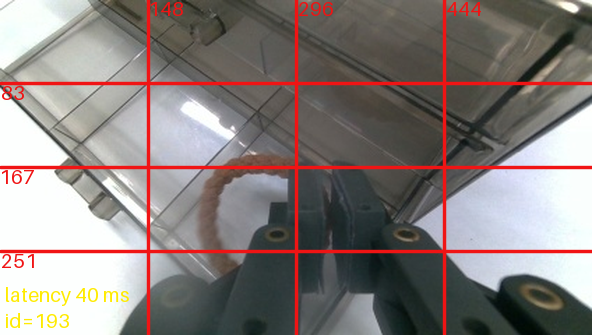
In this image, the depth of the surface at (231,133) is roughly 15.5 cm.
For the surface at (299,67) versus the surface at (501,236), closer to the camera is the surface at (299,67).
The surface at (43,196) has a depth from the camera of 14.6 cm.
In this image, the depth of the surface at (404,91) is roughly 7.8 cm.
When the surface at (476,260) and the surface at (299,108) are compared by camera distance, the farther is the surface at (299,108).
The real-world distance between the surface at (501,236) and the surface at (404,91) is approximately 9.5 cm.
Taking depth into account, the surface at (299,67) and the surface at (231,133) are 6.5 cm apart.
